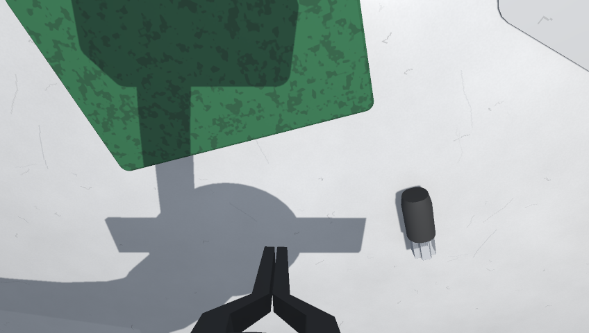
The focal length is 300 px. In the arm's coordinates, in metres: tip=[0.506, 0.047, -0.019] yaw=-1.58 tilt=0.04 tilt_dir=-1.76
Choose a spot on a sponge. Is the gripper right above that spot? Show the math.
Sponge: pixel (201, 69)
Spot straight below the gripper: (279, 195)
Gap right in the image ≈ -0.022 m
Gap up in the image ≈ 0.072 m
Image right, in the arm's axes = (cos(yaw), sin(yaw)) = (cos(-1.58), sin(-1.58)) = (-0.009, -1.000)
Image up, in the arm's axes = (-sin(yaw), cos(yaw)) = (1.000, -0.009)
Move = gap right × image right + gap up × image up = -0.022 × (-0.009, -1.000) + 0.072 × (1.000, -0.009) = (0.072, 0.021) m
Target = tip + move = (0.506, 0.047) + (0.072, 0.021) = (0.578, 0.068) m
Length of the move = √(0.072² + 0.021²) = 0.075 m
Lined up (within 0.02 m)? 0.075 ≥ 0.02, so no
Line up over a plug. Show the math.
Plug: pixel (419, 222)
Spot straight below the gripper: (279, 195)
Gap right in the image ≈ 0.070 m
Gap up in the image ≈ -0.008 m
Image right, in the arm's axes = (cos(yaw), sin(yaw)) = (cos(-1.58), sin(-1.58)) = (-0.009, -1.000)
Image up, in the arm's axes = (-sin(yaw), cos(yaw)) = (1.000, -0.009)
Move = gap right × image right + gap up × image up = 0.070 × (-0.009, -1.000) + (-0.008) × (1.000, -0.009) = (-0.009, -0.070) m
Target = tip + move = (0.506, 0.047) + (-0.009, -0.070) = (0.497, -0.023) m
Length of the move = √((-0.009)² + (-0.070)²) = 0.071 m
Lined up before the move (within 0.02 m)? 0.071 ≥ 0.02, so no
